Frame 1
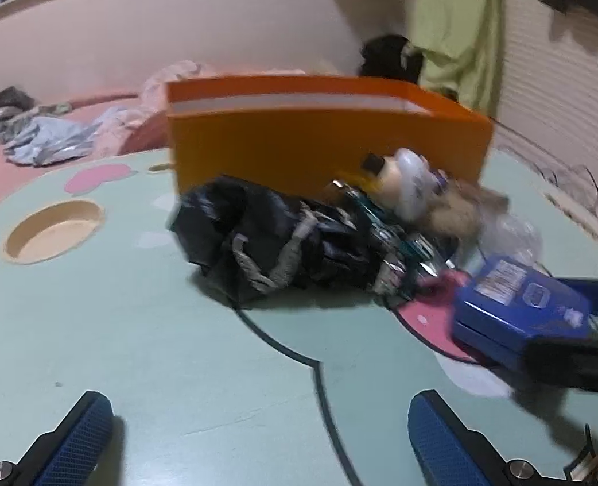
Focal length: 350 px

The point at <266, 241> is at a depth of 14 cm.
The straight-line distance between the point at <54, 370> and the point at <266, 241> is 10 cm.
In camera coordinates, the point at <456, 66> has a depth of 90 cm.
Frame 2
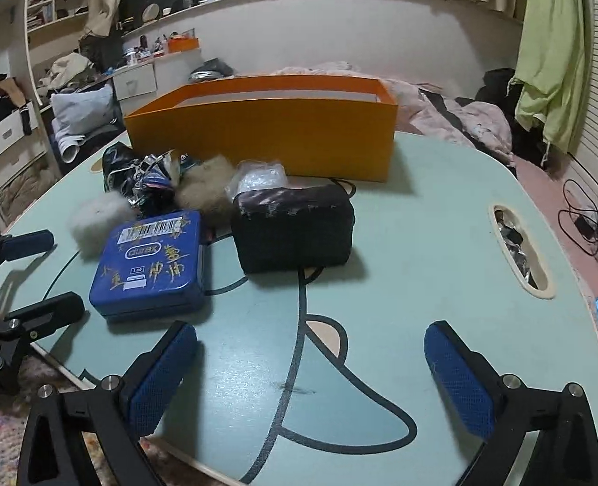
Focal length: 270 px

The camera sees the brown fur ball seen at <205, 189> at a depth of 16 cm.
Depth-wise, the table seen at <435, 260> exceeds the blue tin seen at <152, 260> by 2 cm.
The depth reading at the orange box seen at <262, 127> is 19 cm.
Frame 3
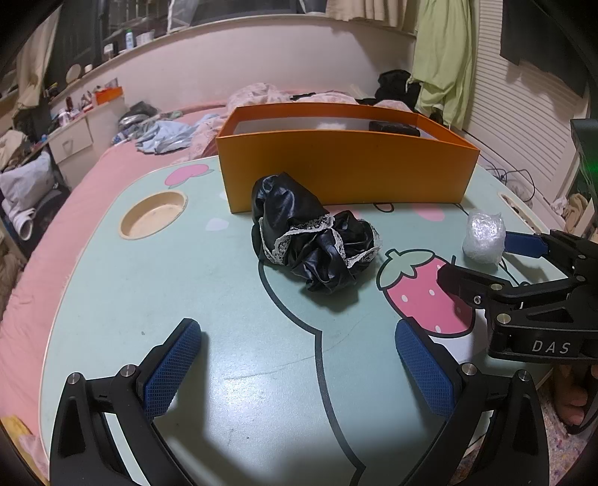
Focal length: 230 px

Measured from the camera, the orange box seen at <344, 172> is 16 cm away.
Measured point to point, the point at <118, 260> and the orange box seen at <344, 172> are 19 cm apart.
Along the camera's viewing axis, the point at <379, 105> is 86 cm out.
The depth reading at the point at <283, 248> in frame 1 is 14 cm.
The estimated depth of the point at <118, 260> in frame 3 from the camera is 14 cm.
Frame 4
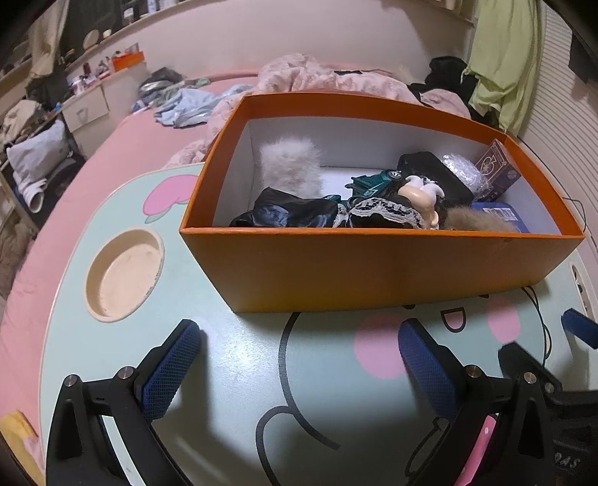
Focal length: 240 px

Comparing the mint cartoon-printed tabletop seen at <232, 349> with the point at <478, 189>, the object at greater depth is the point at <478, 189>.
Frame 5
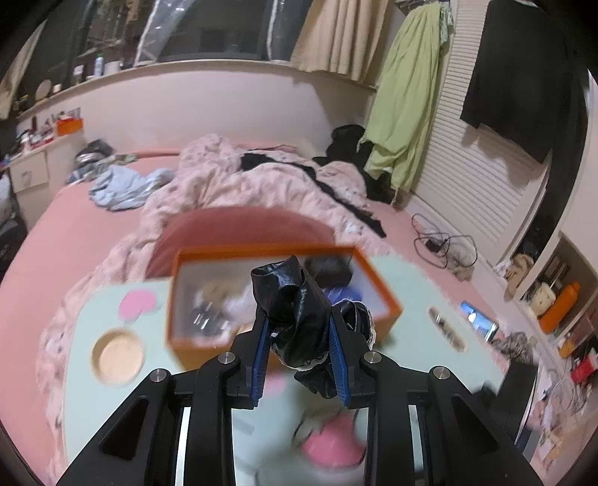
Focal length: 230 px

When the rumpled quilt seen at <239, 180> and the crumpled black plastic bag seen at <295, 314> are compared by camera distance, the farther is the rumpled quilt.
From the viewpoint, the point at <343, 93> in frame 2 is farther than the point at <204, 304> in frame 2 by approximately 14 cm.
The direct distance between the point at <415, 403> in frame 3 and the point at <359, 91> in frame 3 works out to 144 cm.
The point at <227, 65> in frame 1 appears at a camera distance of 125 cm.
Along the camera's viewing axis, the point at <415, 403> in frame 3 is 8 cm out.
